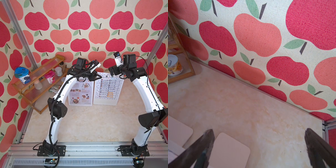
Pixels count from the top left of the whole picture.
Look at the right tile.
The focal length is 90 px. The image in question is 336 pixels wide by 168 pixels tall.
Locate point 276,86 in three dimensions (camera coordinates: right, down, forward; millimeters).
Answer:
(136, 13, 516)

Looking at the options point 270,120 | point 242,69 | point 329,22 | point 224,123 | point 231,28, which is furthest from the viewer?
point 242,69

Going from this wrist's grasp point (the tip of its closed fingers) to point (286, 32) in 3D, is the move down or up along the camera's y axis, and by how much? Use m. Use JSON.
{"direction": "up", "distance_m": 0.212}

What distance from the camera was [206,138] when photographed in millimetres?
91

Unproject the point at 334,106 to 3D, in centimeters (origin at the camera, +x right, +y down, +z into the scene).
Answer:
(41.6, 10.7, 44.7)

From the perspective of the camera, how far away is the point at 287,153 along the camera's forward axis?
0.417 metres

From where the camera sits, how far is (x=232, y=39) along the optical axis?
1.357 feet

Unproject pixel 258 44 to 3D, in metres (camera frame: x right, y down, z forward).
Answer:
(0.029, -0.152, 0.381)

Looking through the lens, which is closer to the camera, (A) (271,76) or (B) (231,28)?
(B) (231,28)

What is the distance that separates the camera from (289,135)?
1.498ft

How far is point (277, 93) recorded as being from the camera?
553 mm

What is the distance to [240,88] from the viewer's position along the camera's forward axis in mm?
546

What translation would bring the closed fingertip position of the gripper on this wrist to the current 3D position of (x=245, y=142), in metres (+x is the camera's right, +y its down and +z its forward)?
(-0.035, 0.187, 0.321)

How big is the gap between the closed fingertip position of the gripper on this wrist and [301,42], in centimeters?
32.6

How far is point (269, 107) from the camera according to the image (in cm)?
51.1

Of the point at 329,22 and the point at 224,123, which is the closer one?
the point at 329,22

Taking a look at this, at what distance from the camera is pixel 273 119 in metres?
0.482

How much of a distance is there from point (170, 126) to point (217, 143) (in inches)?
7.85

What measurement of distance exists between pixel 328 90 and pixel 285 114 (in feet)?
0.754

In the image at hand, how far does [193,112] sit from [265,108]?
0.340 m

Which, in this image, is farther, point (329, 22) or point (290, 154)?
point (290, 154)

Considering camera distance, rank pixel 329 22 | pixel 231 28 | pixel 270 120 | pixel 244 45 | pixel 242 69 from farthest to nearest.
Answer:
pixel 242 69
pixel 270 120
pixel 244 45
pixel 231 28
pixel 329 22

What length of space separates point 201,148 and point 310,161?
3.89 inches

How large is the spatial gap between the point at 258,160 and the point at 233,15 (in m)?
0.536

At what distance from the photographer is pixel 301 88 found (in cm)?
45.3

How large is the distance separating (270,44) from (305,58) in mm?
144

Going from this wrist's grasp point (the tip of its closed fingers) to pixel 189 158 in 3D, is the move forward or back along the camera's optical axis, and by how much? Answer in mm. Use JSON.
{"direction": "back", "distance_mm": 25}
